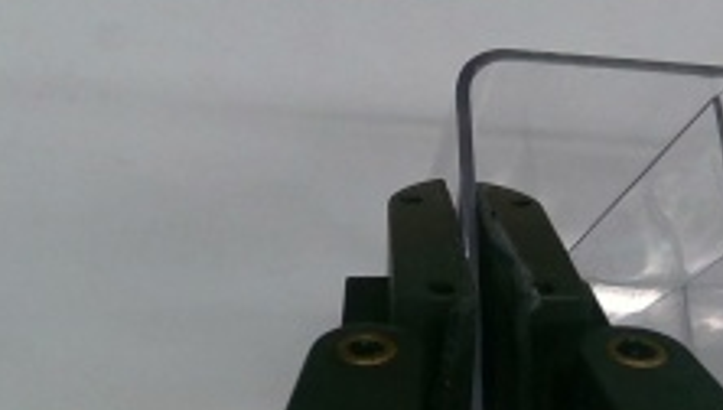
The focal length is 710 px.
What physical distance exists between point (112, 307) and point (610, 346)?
0.148m

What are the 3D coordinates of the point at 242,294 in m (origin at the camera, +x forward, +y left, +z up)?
(0.192, 0.032, -0.024)

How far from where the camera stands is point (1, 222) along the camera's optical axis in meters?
0.196

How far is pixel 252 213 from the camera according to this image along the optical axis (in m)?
0.202

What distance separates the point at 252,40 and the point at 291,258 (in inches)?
2.88

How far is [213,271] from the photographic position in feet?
0.638

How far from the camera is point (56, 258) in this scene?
0.193 m

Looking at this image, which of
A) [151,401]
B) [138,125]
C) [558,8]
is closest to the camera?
[151,401]

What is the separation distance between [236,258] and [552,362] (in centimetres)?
13.0

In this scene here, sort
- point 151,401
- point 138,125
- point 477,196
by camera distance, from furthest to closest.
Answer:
1. point 138,125
2. point 151,401
3. point 477,196

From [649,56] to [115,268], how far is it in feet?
0.597

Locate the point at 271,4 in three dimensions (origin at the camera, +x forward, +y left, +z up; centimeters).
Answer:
(23.1, 2.8, 6.4)

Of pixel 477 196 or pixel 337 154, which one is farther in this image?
pixel 337 154

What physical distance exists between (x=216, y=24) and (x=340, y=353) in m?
0.174

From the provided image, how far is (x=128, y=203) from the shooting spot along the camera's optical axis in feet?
0.659

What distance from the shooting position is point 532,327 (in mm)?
80

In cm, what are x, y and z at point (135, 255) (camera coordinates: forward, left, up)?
(19.5, 6.1, -1.4)

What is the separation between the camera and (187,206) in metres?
0.201

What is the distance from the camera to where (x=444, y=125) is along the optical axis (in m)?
0.218

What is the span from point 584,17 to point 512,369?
183 mm

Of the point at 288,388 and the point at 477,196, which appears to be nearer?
the point at 477,196

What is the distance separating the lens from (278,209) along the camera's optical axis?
0.203 metres

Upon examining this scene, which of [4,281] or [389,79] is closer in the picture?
[4,281]
